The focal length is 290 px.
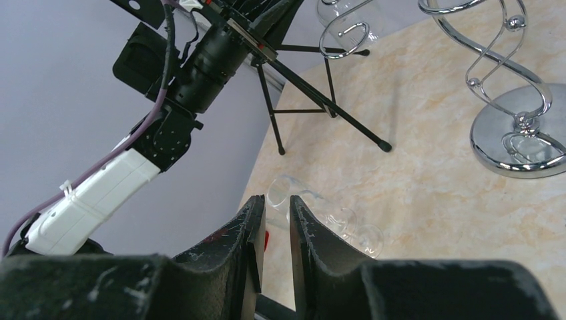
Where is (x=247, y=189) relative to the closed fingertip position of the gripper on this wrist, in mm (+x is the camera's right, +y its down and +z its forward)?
(-107, 67, 761)

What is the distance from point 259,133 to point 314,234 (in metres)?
0.962

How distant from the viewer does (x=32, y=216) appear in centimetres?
38.8

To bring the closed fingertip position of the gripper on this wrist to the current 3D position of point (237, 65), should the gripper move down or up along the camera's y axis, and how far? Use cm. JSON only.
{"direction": "up", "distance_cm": 14.3}

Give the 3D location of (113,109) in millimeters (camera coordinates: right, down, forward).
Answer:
(-444, -139, 751)

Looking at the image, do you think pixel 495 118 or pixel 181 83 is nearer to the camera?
pixel 181 83

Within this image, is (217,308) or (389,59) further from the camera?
(389,59)

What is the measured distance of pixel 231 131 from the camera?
0.970 metres

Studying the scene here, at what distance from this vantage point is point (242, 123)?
100.1 centimetres

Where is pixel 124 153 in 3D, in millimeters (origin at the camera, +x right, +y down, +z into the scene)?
(-193, -10, 348)

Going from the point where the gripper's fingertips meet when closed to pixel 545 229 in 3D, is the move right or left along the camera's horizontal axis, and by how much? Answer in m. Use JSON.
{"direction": "right", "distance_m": 0.328}

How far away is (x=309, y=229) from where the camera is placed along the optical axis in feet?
0.321

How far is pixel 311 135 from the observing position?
796 mm

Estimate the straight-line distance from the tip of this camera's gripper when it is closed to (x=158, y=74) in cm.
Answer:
26.9

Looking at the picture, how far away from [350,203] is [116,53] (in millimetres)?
713

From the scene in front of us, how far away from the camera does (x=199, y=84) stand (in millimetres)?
355

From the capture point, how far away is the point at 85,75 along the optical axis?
71.5 centimetres

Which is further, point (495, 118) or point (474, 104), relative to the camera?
point (474, 104)

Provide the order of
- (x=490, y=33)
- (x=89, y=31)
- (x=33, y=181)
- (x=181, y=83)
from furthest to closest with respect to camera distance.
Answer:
1. (x=89, y=31)
2. (x=33, y=181)
3. (x=490, y=33)
4. (x=181, y=83)

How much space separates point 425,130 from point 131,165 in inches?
19.54

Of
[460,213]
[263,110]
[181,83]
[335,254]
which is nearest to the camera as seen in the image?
[335,254]

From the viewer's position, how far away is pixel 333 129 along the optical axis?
0.740m

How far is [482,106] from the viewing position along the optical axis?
0.481 m

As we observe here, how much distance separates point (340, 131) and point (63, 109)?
26.36 inches

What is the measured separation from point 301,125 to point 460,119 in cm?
44.2

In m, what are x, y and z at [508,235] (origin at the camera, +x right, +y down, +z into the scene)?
(0.297, 0.097, 0.374)

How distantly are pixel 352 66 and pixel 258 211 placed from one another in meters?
0.769
